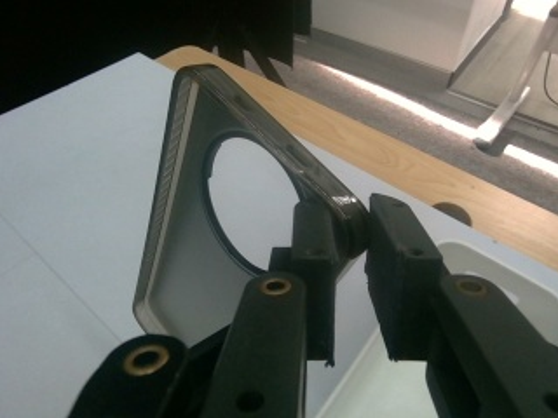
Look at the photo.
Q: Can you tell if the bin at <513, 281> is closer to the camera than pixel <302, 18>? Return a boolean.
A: True
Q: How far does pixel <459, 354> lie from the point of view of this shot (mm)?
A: About 57 mm
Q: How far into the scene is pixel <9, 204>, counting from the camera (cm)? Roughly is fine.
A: About 44 cm
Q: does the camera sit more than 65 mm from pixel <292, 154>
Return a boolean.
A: True
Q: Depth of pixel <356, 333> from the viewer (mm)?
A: About 323 mm
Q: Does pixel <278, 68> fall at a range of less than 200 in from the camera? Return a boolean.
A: True
